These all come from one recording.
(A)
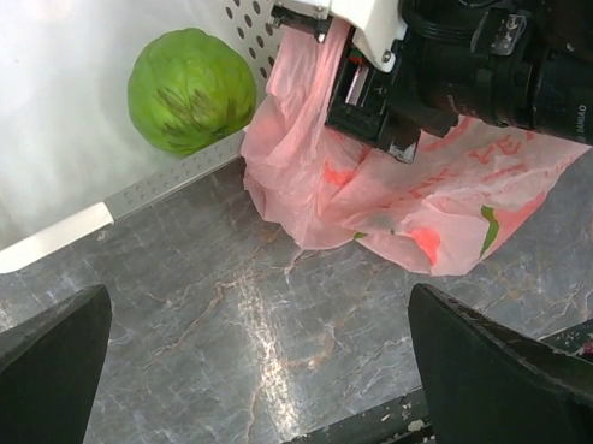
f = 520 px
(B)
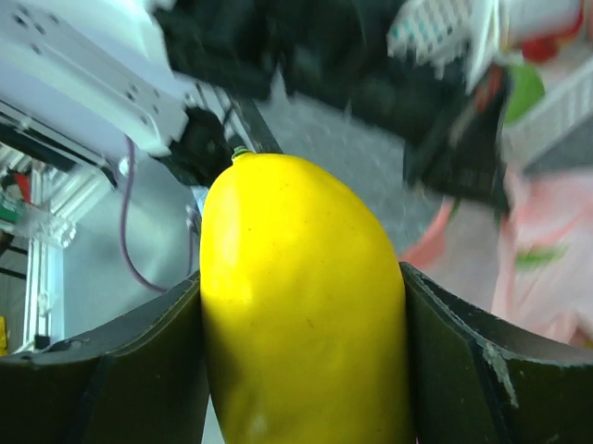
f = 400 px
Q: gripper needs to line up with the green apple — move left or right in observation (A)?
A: left
